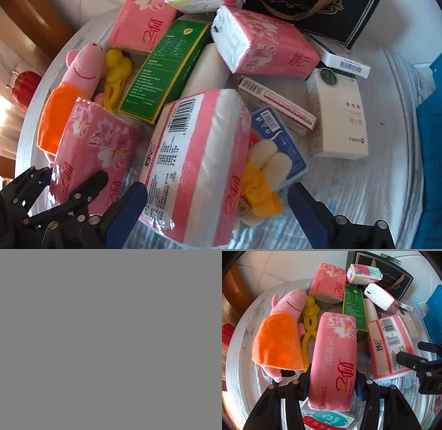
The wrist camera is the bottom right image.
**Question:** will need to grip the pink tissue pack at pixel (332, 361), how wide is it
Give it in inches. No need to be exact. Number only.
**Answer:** 2

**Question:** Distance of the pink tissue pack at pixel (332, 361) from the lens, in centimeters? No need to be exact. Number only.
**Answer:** 8

